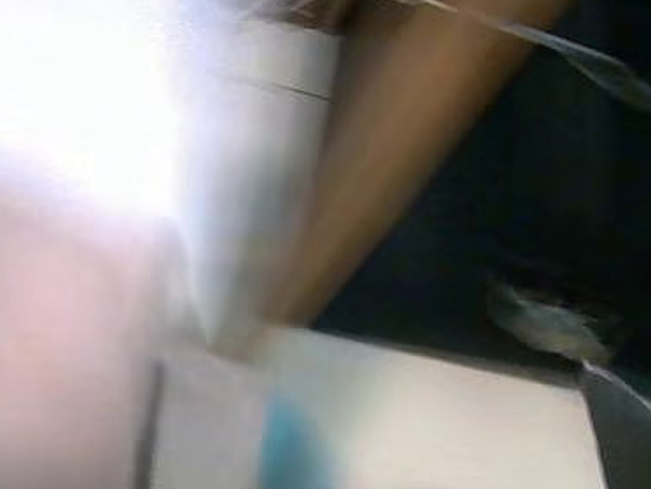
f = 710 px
The photo places pixel x=641, y=182 at a depth of 856 millimeters.
Along the camera's viewing axis, pixel x=355, y=420 is 760 millimeters out.
The distance between the camera and pixel x=533, y=271 comes out to 821 millimeters.
The distance separating pixel x=466, y=332 and pixel x=641, y=182 is roughly 279 millimeters.
